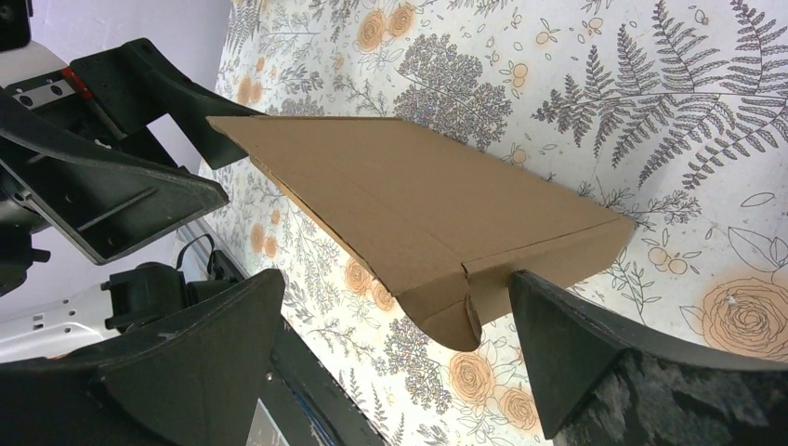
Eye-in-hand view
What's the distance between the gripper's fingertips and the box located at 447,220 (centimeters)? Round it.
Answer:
Roughly 4 centimetres.
